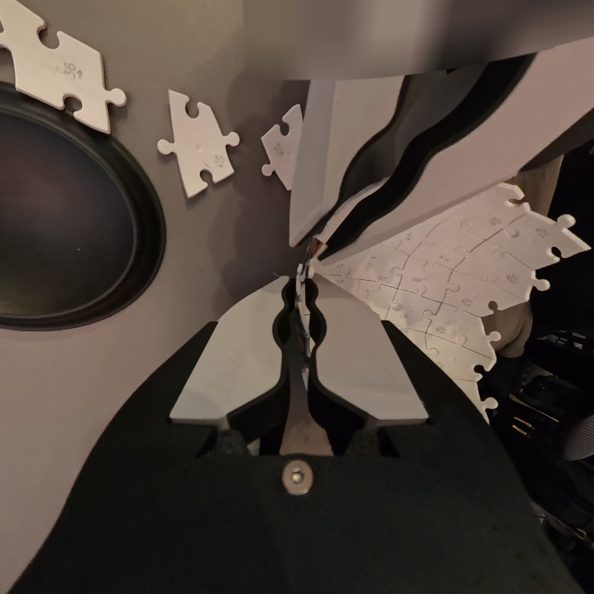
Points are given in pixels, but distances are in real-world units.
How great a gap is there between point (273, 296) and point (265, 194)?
0.06 metres

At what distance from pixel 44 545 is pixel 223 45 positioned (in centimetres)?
16.6

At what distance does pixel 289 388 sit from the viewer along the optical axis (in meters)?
0.08

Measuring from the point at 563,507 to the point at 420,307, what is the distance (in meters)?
1.38

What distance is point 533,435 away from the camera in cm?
103.8

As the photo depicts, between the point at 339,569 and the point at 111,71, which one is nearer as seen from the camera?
the point at 339,569

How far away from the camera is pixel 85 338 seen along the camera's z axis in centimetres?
12.1

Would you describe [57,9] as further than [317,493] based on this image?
Yes

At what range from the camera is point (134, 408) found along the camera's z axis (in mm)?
65

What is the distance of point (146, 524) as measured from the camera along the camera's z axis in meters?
0.04

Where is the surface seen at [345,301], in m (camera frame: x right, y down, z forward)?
(0.020, 0.002, 0.104)

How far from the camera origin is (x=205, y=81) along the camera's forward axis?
0.11 m

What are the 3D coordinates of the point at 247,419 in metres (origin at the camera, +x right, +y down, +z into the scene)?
(-0.013, 0.031, 0.066)

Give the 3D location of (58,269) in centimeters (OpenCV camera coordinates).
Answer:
(-9.3, -1.1, 10.1)

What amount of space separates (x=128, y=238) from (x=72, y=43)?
2.68 inches

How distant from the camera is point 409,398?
67mm

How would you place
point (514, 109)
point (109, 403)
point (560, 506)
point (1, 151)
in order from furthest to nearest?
point (560, 506) > point (109, 403) > point (1, 151) > point (514, 109)

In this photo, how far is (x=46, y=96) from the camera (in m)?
0.09

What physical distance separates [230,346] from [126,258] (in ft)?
0.21

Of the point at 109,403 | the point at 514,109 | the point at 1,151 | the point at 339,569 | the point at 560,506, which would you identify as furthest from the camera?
the point at 560,506

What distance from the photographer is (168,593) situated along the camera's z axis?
0.04m

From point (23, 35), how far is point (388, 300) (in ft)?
0.66
